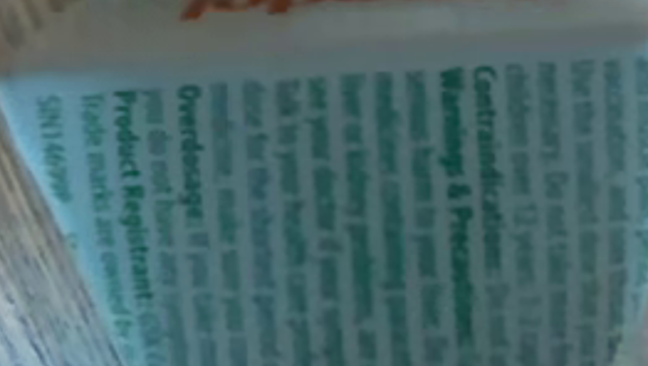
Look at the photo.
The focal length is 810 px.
Prompt: I'd like the distance from the camera to the spot at pixel 419,238. Give it in inches. Leave out the unit.
Response: 2.4

Prompt: Could you work out the distance between the spot at pixel 30,265 and the spot at pixel 587,344, in inches? Leave out the unit.
Response: 2.9

Prompt: checking depth order, the spot at pixel 43,16 or the spot at pixel 288,352 nearer the camera?
Response: spot at pixel 288,352

Prompt: Please estimate how far the spot at pixel 315,258 lies from the spot at pixel 419,238. Give it in inches. Leave out the unit.
Response: 0.3

